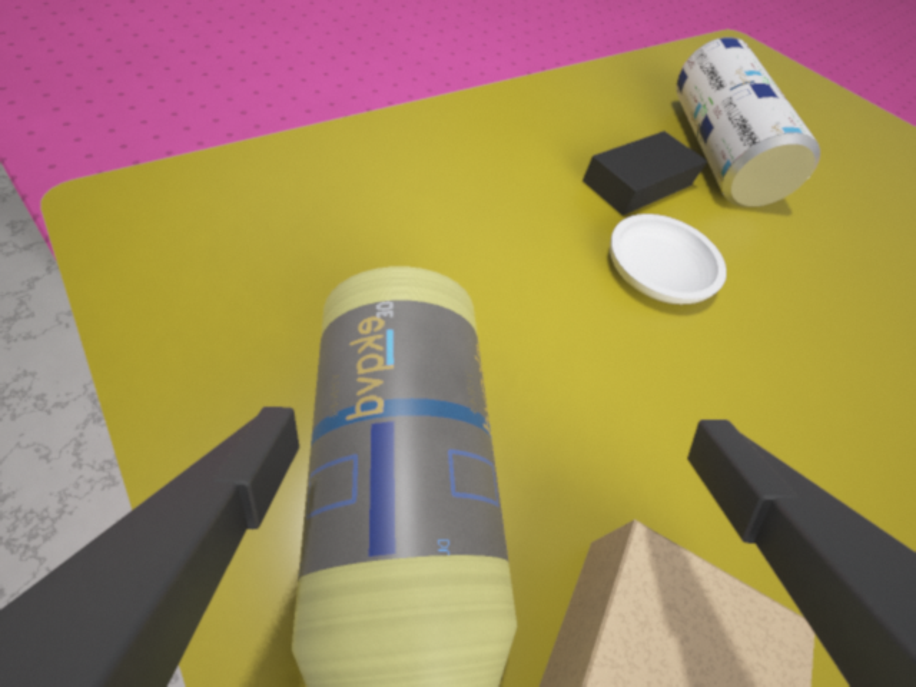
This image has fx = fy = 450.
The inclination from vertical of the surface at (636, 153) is 90 degrees.
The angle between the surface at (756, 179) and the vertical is 0 degrees.
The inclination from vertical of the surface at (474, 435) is 46 degrees.
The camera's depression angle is 55 degrees.
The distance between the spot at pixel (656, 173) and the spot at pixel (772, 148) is 6.5 centimeters.
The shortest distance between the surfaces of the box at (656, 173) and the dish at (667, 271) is 1.3 centimeters.
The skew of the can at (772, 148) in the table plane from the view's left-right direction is 88 degrees.
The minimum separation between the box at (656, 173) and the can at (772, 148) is 0.7 centimeters.
